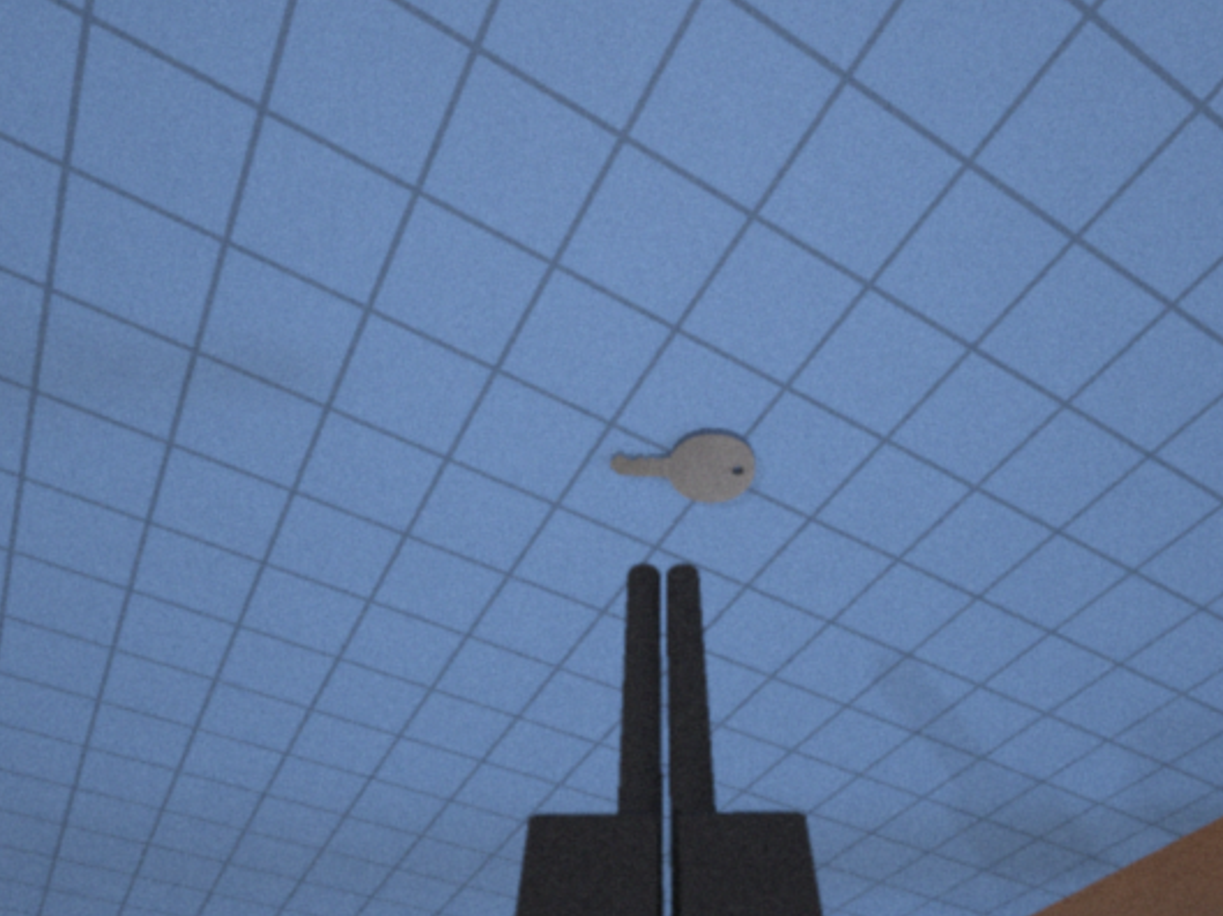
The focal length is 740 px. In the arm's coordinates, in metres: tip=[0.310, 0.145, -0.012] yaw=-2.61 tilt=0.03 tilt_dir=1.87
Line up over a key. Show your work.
Key: pixel (697, 466)
Going straight down, the gripper lands at: (662, 369)
Gap right in the image ≈ 0.012 m
Gap up in the image ≈ -0.034 m
Image right, in the arm's axes = (cos(yaw), sin(yaw)) = (cos(-2.61), sin(-2.61)) = (-0.862, -0.507)
Image up, in the arm's axes = (-sin(yaw), cos(yaw)) = (0.507, -0.862)
Move = gap right · image right + gap up · image up = 0.012 · (-0.862, -0.507) + (-0.034) · (0.507, -0.862) = (-0.028, 0.023) m
Goal = tip + move = (0.310, 0.145) + (-0.028, 0.023) = (0.282, 0.168) m
Distance to move = √((-0.028)² + 0.023²) = 0.036 m
Already lined up (within 0.02 m)? 0.036 ≥ 0.02, so no
